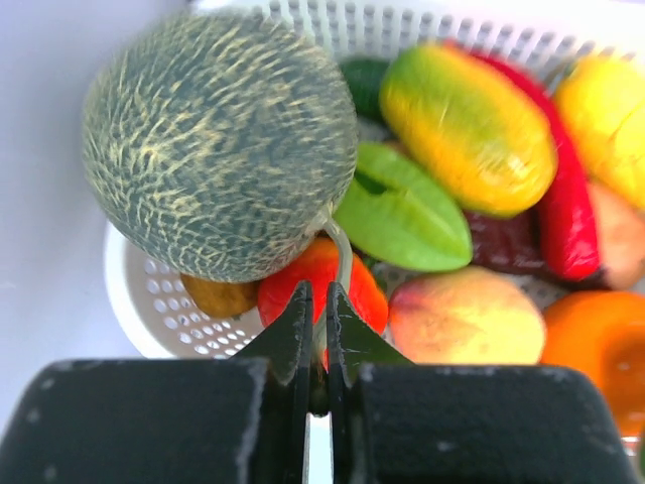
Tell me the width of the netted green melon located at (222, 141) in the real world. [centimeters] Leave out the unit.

9.5

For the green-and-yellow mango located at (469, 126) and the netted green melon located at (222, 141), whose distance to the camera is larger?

green-and-yellow mango

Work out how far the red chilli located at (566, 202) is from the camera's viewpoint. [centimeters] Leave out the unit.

22.1

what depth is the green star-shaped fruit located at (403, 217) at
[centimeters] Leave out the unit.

20.7

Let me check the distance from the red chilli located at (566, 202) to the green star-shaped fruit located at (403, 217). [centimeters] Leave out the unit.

9.7

